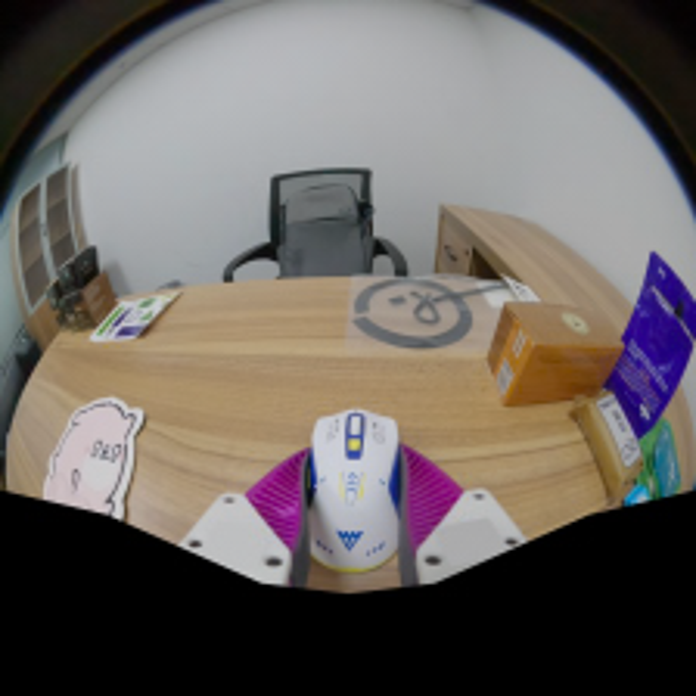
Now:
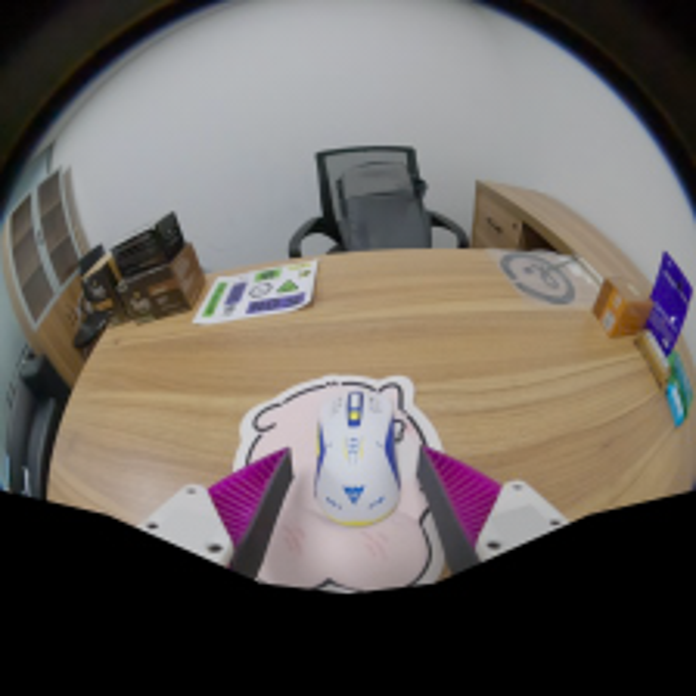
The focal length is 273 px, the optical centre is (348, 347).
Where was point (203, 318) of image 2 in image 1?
[96, 336]
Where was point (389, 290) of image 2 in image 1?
[205, 325]
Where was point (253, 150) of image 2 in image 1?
[227, 172]
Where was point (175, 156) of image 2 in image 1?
[162, 172]
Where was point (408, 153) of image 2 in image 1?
[364, 175]
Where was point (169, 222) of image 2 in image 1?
[85, 255]
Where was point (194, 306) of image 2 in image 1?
[98, 324]
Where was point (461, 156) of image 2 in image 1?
[435, 180]
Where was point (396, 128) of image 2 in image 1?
[365, 150]
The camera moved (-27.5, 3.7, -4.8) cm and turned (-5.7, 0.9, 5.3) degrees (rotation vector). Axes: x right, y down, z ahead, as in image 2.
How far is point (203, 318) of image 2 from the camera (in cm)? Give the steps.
In image 1: (96, 336)
Lens distortion: too large to triangulate
Estimated depth ≈ 39.4 cm
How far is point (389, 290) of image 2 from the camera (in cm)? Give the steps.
In image 1: (205, 325)
Lens distortion: too large to triangulate
Estimated depth ≈ 39.3 cm
